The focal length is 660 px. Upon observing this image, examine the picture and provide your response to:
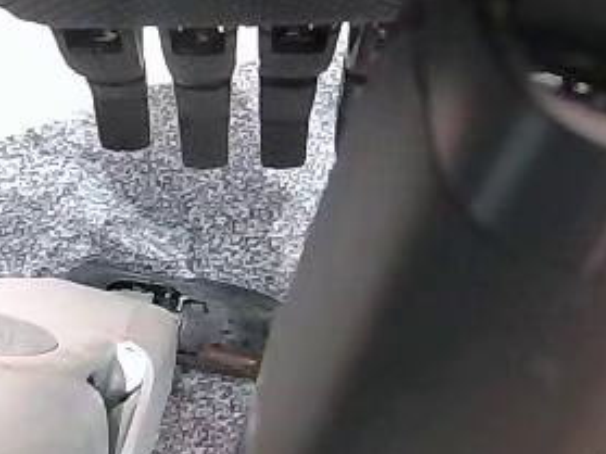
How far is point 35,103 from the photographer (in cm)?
47.2

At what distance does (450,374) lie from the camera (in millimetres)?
68

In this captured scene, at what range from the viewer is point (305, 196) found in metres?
0.514

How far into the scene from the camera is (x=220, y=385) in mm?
497

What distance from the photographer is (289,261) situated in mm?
510

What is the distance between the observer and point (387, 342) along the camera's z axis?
68mm

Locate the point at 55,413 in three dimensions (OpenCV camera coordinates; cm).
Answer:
(-6.6, 5.0, 17.2)

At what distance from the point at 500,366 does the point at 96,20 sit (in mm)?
64

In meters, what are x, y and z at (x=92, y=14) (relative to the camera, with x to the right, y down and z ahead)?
(-0.027, -0.028, 0.082)

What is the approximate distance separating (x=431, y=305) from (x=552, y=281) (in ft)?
0.035

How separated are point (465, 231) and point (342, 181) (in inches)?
0.75

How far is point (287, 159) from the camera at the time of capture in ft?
0.664

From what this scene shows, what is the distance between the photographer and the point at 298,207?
0.512 m

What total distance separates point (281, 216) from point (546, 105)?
45.6cm

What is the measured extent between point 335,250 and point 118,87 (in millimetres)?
97

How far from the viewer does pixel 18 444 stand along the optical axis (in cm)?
14.4

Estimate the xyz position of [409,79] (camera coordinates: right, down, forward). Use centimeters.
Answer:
(1.0, -1.4, 6.3)
